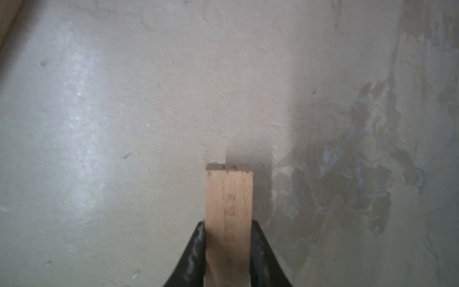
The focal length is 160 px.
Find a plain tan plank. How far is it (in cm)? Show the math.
Location: (230, 178)
Endpoints: (204, 225), (251, 226)
Size in the image = √((251 − 204)² + (226 − 225)²) = 47 px
Physical size ≈ 2.4 cm
Distance from the camera = focal length × physical size / size in the image = 160 × 2.4 / 47 = 8.2 cm
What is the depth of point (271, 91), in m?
0.118
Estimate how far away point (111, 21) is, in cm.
9.6
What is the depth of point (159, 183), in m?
0.110
